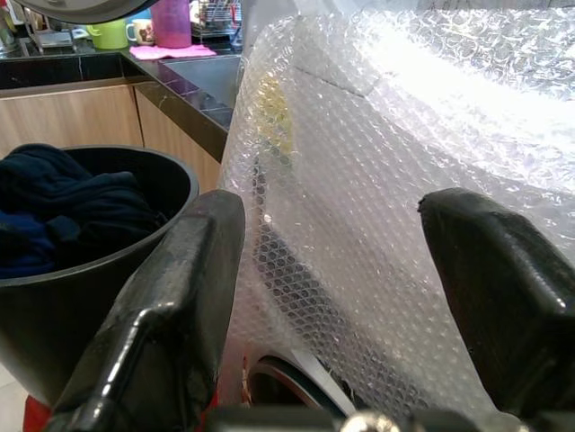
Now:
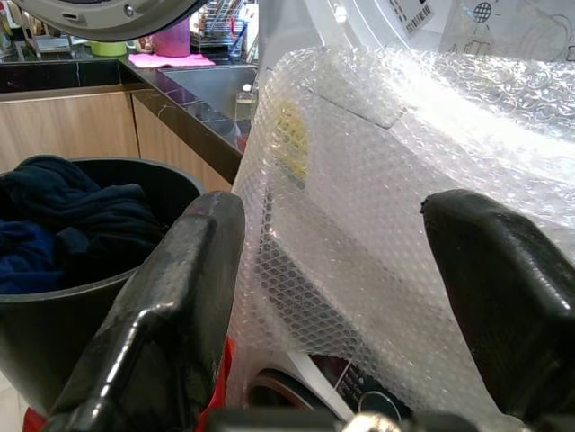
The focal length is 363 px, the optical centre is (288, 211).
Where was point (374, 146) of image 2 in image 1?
[351, 116]
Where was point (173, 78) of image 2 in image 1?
[175, 69]
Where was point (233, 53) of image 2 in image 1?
[234, 42]
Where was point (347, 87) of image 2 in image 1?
[321, 56]
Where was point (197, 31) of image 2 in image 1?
[198, 21]
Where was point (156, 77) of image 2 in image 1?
[158, 69]
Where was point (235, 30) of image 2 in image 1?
[236, 18]
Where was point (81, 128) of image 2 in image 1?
[85, 122]
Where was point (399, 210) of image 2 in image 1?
[377, 183]
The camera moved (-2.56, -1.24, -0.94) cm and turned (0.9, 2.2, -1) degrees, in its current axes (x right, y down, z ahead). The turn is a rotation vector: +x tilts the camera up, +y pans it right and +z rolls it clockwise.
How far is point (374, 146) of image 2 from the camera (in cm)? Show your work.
Match in image 1: (351, 116)
Lens distortion: small
Without the rotation = (351, 116) rotated by (-0.9, -2.2, 1) degrees = (338, 124)
Shift in x = 338 − 374 = -36 px
Pixels from centre = 338 − 288 = 50 px
Depth = (focal length × move right − pixels from centre × move ahead) ÷ shift = (363 × (-2.56) − 50 × (-0.94)) ÷ (-36) = (-929.28 − (-47)) ÷ (-36) = -882.28 ÷ (-36) = 24.5 cm
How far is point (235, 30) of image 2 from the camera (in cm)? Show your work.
Match in image 1: (236, 18)
Lens distortion: small
Without the rotation = (236, 18) rotated by (-0.9, -2.2, 1) degrees = (226, 23)
Shift in x = 226 − 235 = -9 px, too small to triangulate
Estimated depth ≈ 109.9 cm
